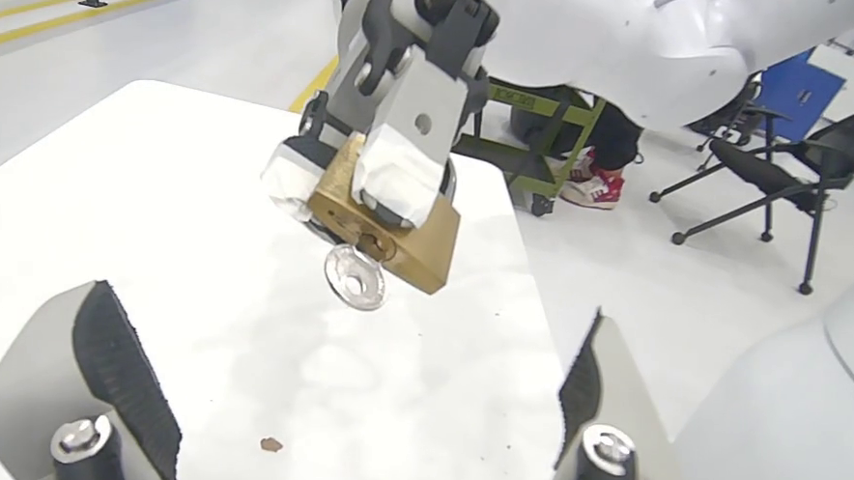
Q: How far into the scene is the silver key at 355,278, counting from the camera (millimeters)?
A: about 119 mm
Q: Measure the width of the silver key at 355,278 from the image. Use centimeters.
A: about 1.8 cm
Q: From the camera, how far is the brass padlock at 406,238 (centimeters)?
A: about 12.6 cm
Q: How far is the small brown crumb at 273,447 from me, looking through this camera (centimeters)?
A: about 30.6 cm
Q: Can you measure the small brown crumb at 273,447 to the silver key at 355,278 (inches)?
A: about 8.8 in
